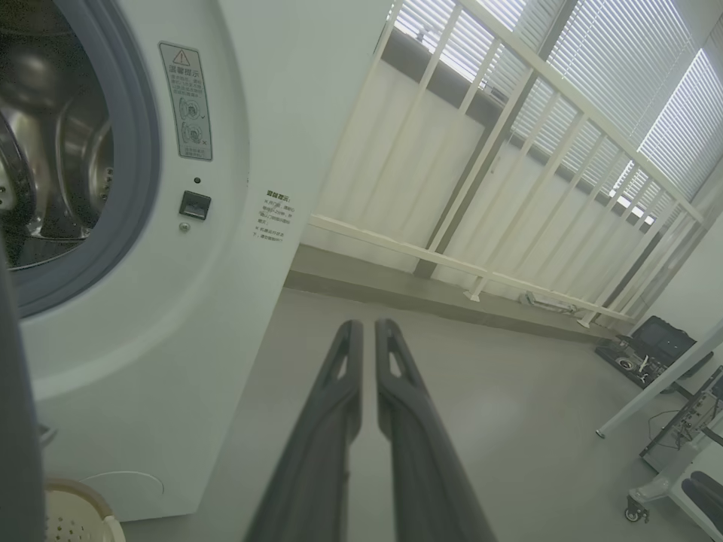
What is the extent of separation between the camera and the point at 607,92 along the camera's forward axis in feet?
5.34

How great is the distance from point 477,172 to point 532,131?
0.28m

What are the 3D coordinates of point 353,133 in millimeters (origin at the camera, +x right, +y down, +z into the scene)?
(-24, -485, 1338)

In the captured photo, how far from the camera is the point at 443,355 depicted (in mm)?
1319

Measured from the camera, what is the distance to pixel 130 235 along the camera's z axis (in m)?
0.32

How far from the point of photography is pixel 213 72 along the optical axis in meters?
0.29

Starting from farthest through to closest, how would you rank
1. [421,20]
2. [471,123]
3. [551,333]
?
[551,333] > [471,123] > [421,20]

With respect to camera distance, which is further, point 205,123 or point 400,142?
point 400,142

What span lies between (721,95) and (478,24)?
5.481ft

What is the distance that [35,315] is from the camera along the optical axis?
1.071 feet

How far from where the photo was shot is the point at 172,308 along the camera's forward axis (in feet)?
1.18

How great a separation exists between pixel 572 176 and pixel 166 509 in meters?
1.93

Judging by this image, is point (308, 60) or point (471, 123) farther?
point (471, 123)

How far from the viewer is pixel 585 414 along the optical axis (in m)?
1.36

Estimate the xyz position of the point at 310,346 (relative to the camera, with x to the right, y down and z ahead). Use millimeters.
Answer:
(-139, 215, 1036)

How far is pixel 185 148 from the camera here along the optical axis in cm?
31.0

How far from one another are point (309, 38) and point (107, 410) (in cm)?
39.4

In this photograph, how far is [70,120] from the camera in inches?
21.57

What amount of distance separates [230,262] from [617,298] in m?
2.76

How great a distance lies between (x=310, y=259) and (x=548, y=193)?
1.16m

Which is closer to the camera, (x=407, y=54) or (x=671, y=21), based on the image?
(x=407, y=54)

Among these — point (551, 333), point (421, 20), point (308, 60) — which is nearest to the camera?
point (308, 60)

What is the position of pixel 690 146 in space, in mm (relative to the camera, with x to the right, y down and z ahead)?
(1866, -714, 1981)
